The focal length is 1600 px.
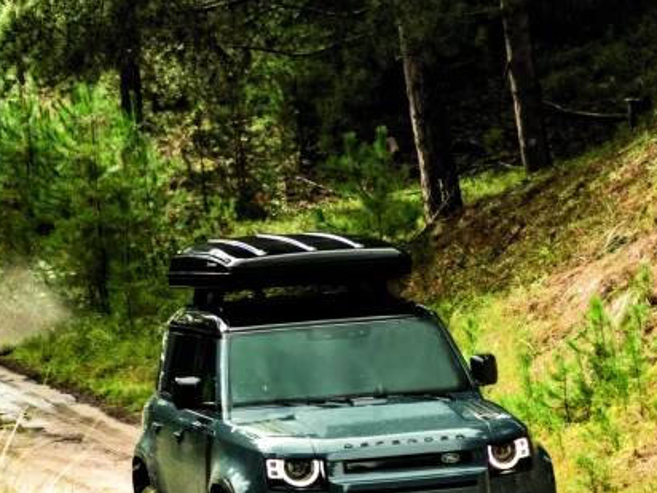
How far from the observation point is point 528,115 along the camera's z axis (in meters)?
23.8

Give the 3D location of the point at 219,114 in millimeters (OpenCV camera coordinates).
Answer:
(-1852, -2253, 27292)

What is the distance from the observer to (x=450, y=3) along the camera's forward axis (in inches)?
802

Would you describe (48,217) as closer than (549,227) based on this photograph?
No

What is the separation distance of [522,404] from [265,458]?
6024mm

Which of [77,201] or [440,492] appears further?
[77,201]

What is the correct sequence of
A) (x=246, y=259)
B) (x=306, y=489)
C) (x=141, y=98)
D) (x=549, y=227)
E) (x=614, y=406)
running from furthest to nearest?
(x=141, y=98)
(x=549, y=227)
(x=614, y=406)
(x=246, y=259)
(x=306, y=489)

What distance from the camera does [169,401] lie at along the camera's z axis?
10.5m

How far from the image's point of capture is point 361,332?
9.94 metres

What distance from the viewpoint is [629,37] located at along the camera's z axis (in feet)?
101

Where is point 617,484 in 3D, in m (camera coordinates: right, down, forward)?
(2.05, 1.69, 11.91)

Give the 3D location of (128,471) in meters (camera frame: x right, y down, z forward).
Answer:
(-1.85, 2.09, 14.91)

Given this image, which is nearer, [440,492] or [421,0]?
[440,492]

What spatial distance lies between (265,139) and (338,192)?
3.07 metres

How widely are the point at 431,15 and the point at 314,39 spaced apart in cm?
696

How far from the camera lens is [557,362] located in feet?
46.8

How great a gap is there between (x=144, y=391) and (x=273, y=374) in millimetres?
10299

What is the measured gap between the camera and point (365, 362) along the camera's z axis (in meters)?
9.85

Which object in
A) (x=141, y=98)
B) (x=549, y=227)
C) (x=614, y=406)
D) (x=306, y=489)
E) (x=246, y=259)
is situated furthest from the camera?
(x=141, y=98)

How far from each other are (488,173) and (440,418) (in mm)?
19169

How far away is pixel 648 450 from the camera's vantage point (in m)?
12.2

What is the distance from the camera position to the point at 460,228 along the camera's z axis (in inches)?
864

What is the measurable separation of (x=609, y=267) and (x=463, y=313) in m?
2.55
